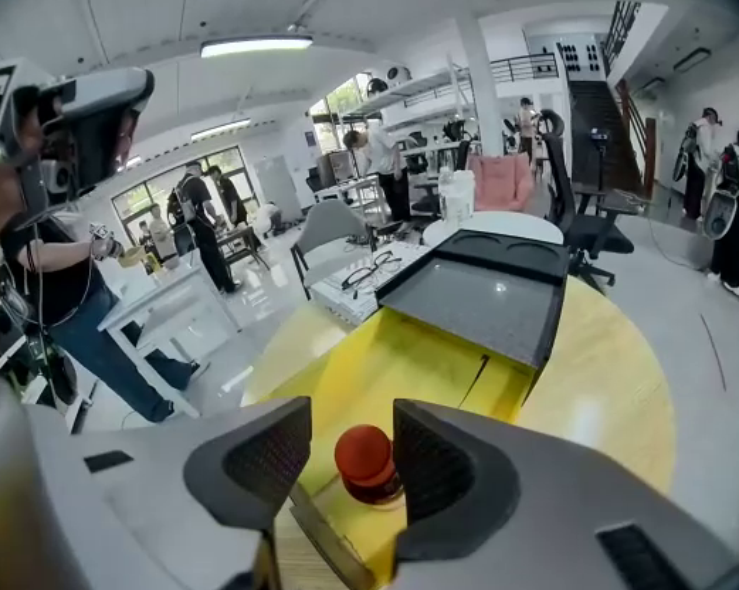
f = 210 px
more distant: the point at (244, 255) or the point at (535, 277)	The point at (244, 255)
the point at (390, 273) → the point at (216, 308) length	103.3cm
the point at (285, 263) depth estimate	318.7cm
camera proximity the point at (390, 273) vs the point at (417, 295)	The point at (417, 295)
the point at (214, 115) to the point at (244, 255) straight line	287.2cm
the point at (214, 115) distance from viewpoint	262.7cm
direct distance the point at (535, 277)–the point at (417, 295)	16.3cm
